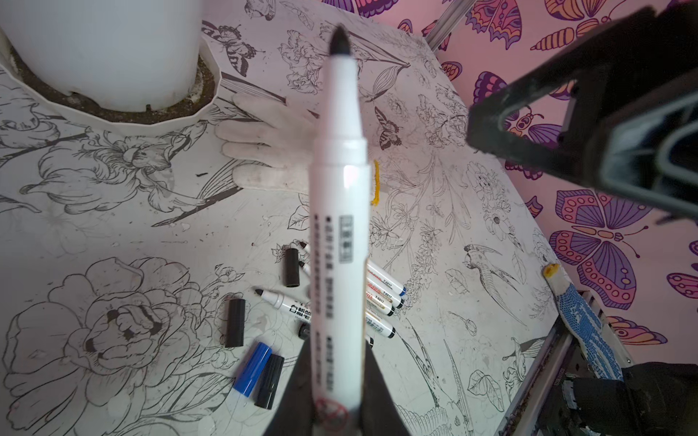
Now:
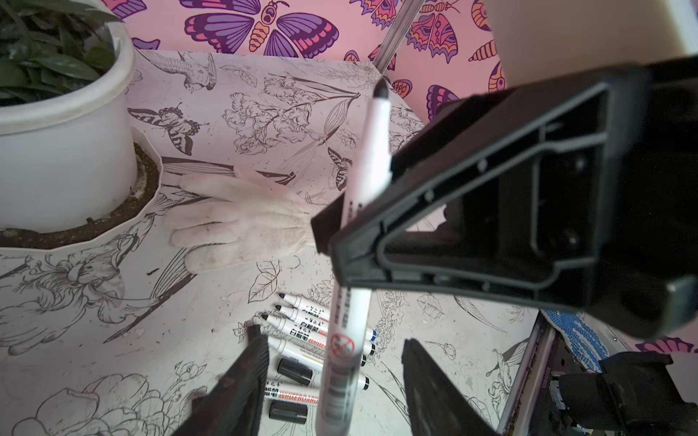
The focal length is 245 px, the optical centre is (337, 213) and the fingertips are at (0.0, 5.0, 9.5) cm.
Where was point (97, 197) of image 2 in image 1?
[161, 83]
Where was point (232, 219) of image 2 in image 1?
[281, 146]
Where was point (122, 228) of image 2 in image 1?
[177, 124]
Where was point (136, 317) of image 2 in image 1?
[183, 212]
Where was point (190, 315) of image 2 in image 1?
[233, 224]
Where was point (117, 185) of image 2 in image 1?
[179, 79]
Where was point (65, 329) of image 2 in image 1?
[117, 203]
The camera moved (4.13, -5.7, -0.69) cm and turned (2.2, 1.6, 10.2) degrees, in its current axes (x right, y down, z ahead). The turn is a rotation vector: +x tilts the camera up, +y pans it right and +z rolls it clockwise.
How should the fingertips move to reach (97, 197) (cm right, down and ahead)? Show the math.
Match in image 1: (161, 83)
Lens distortion: small, but non-square pixels can throw off triangulation
Depth by eye ≈ 22.4 cm
Right of the camera = (x − centre x) × depth / focal length = (97 − 337) × 22.4 / 245 = -21.9 cm
Down from the camera = (y − centre y) × depth / focal length = (197 − 213) × 22.4 / 245 = -1.5 cm
Offset = (right, down, depth) − fingertips = (-21.9, -1.5, 22.4) − (0.0, 5.0, 9.5) = (-21.9, -6.5, 12.9) cm
Is that point where the fingertips would close? no
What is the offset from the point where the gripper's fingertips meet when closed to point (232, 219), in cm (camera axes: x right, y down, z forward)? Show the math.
Match in image 1: (281, 146)
Lens distortion: small, but non-square pixels can throw off triangulation
Depth by eye ≈ 30.0 cm
Right of the camera = (x − centre x) × depth / focal length = (232 − 337) × 30.0 / 245 = -12.9 cm
Down from the camera = (y − centre y) × depth / focal length = (219 − 213) × 30.0 / 245 = 0.7 cm
Offset = (right, down, depth) − fingertips = (-12.9, 0.7, 30.0) − (0.0, 5.0, 9.5) = (-12.9, -4.3, 20.5) cm
Is that point where the fingertips would close? no
